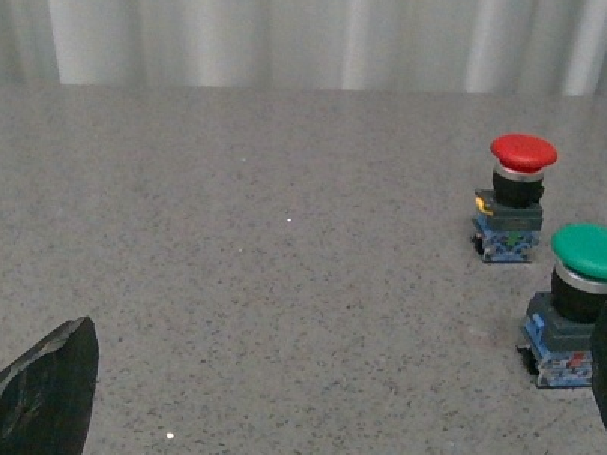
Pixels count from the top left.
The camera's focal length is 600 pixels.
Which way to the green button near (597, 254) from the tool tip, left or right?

right

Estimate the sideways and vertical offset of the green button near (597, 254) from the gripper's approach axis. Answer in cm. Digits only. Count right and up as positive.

13.0, -7.8

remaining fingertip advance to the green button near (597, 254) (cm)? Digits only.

13.6

